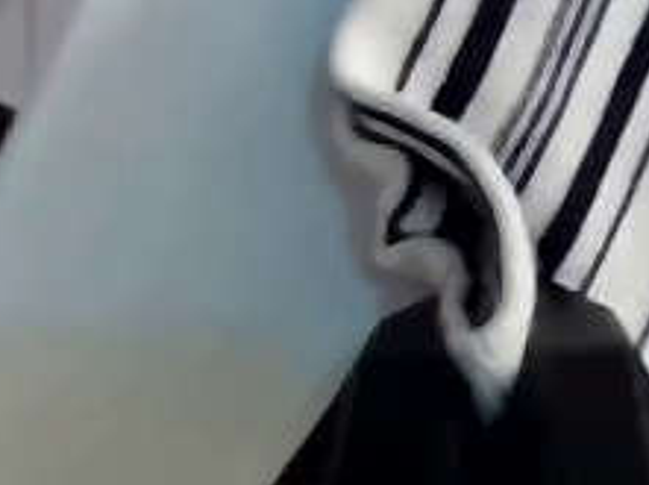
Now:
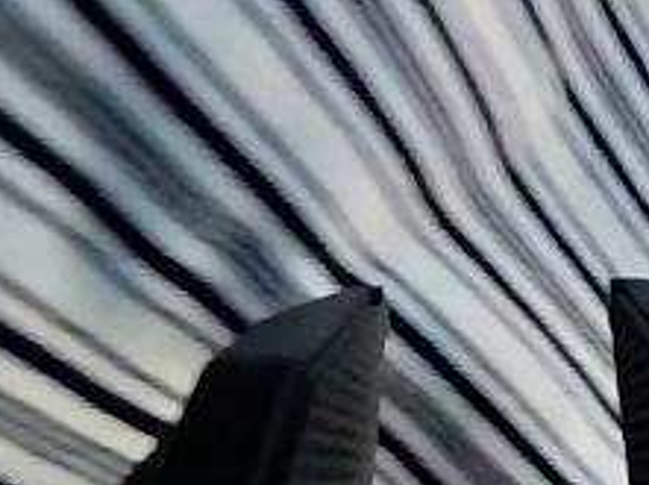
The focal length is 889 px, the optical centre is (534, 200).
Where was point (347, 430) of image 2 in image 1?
on the gripper
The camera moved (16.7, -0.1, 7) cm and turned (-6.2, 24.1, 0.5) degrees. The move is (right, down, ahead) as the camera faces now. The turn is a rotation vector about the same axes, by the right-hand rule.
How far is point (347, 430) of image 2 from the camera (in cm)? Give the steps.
Same point in image 1: it moves with the camera, so can't triangulate
Depth by eye ≈ 8.3 cm
